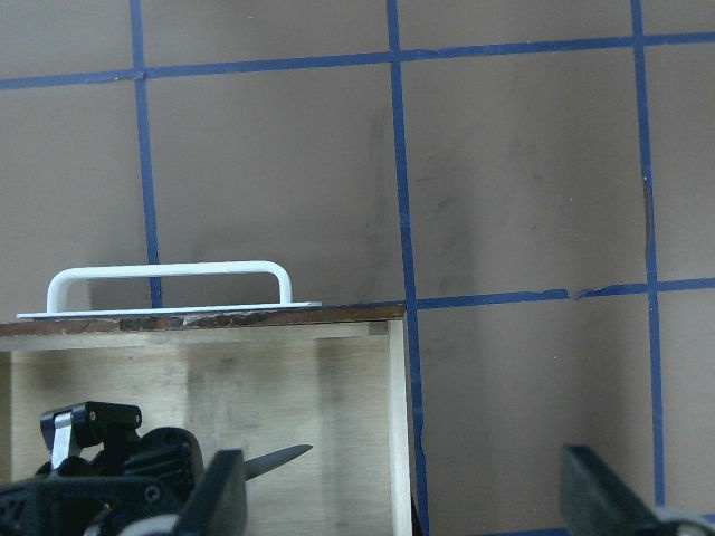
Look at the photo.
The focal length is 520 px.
Which way is the handle at <58, 289> from the gripper, left or right? Reply in plain English. Answer: The side of the gripper that the handle at <58, 289> is on is the left.
how much do we shift the wrist sideways to center the fingers on the blade at <259, 466>
Measure in m. A rough figure will do. Reply in plain English. Answer: The lateral offset of the blade at <259, 466> from the gripper fingertips is 0.08 m left.
The blade at <259, 466>: how far above or below the gripper axis, as the wrist camera sees it, in m? A rough figure will do. Reply in plain English. Answer: In the gripper's frame, the blade at <259, 466>'s up/down displacement from the approach line is 0.10 m down.
